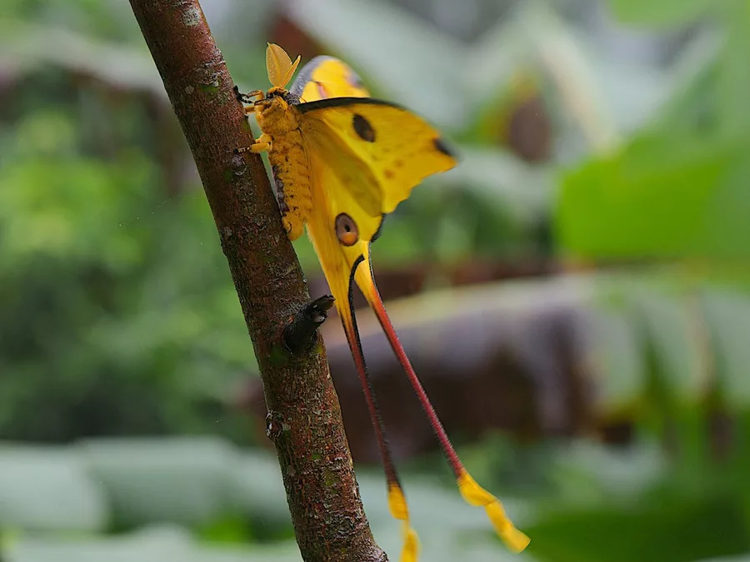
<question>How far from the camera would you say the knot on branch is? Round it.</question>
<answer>44 cm</answer>
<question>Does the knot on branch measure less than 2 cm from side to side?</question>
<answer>yes</answer>
